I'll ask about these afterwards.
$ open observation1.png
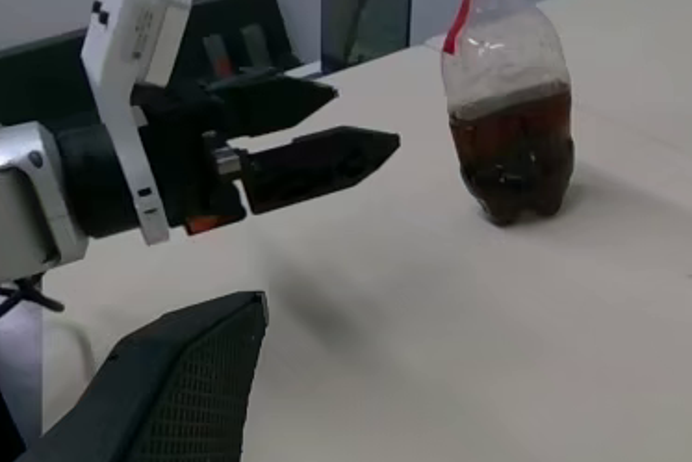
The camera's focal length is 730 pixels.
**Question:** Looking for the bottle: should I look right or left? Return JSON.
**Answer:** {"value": "right"}

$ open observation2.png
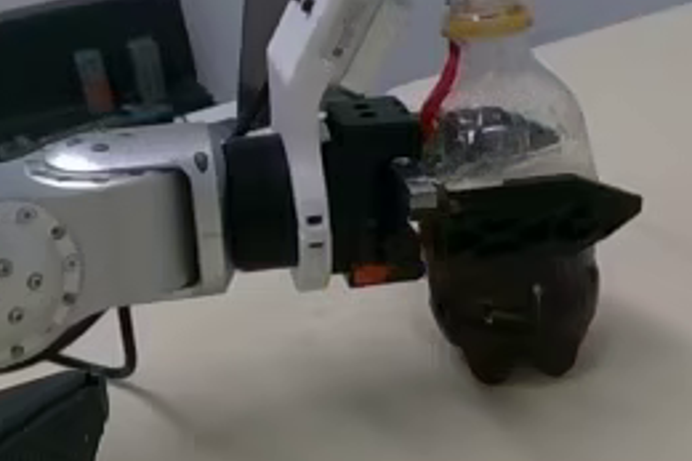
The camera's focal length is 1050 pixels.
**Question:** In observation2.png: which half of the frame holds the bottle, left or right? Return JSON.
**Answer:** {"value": "right"}

